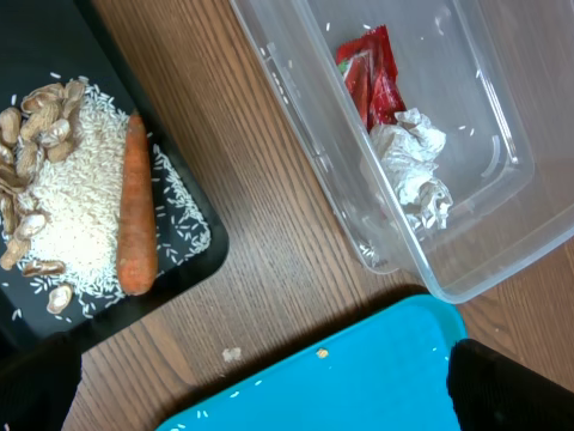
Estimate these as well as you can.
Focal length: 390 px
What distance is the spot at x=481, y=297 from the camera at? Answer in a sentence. That's 382 mm.
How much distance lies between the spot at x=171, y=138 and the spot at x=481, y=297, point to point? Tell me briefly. Best guess: 320 mm.
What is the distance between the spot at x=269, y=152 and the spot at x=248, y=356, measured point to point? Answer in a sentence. I get 169 mm.
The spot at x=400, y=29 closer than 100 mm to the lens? No.
